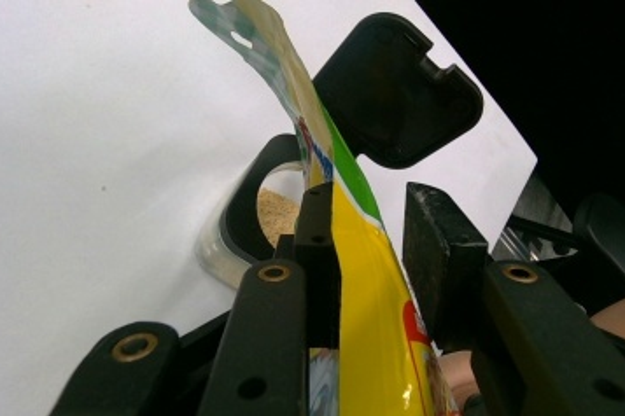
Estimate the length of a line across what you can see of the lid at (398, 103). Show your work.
Real size ≈ 7.1 cm
Edge pixels: (339, 48), (444, 146)
Size in pixels = sqrt((444 - 339)^2 + (146 - 48)^2) = 144 px
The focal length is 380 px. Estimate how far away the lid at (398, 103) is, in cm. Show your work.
Depth = focal length * real size / size in pixels = 380 * 7.1 / 144 = 18.7 cm
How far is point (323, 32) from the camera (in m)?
0.351
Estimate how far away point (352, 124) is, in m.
0.206
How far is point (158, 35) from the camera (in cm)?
27.2
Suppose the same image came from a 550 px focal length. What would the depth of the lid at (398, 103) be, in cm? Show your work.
Depth = focal length * real size / size in pixels = 550 * 7.1 / 144 = 27.1 cm
